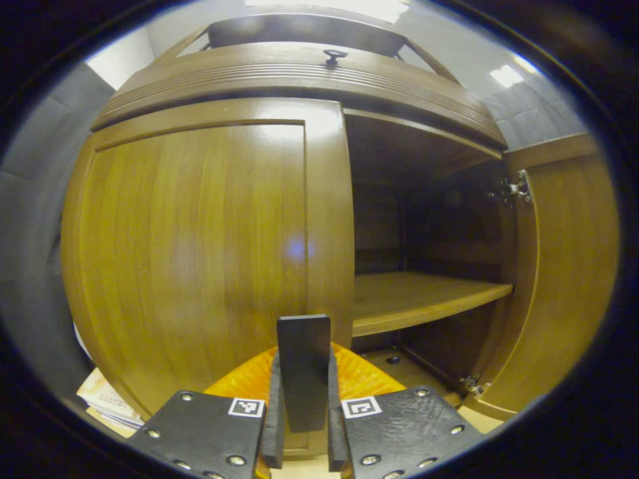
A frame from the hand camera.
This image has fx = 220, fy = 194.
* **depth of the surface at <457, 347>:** 0.316 metres.
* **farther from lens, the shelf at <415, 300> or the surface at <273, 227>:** The shelf at <415, 300>.
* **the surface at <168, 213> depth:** 0.117 metres.
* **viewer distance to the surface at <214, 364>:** 0.114 metres.
